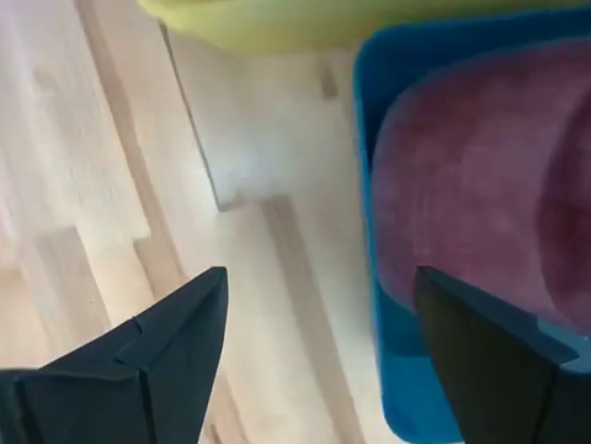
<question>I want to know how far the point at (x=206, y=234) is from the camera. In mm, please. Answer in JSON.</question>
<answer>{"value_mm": 244}</answer>
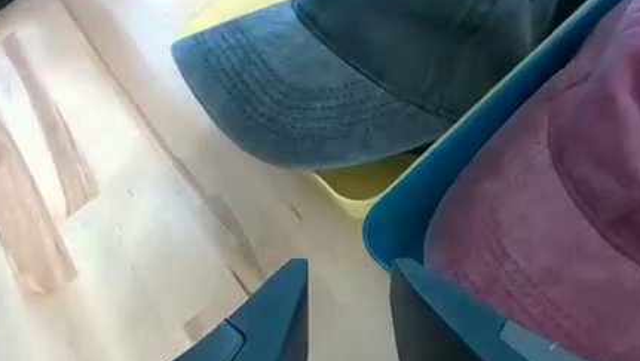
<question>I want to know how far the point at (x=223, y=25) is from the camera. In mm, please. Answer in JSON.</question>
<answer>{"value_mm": 278}</answer>
